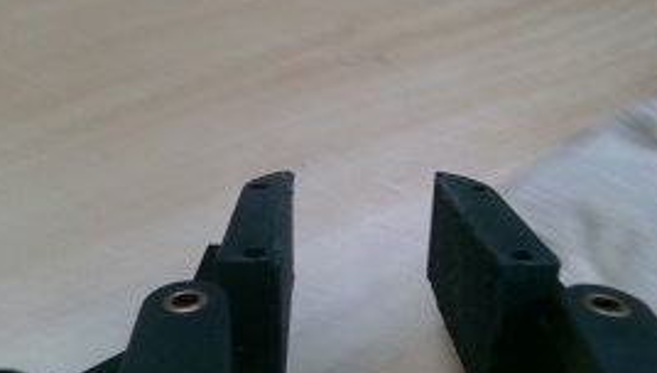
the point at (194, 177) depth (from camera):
160 millimetres
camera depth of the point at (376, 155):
175 millimetres
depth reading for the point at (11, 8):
201 millimetres
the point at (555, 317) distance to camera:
72 millimetres
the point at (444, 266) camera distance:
97 millimetres
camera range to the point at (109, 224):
146 millimetres
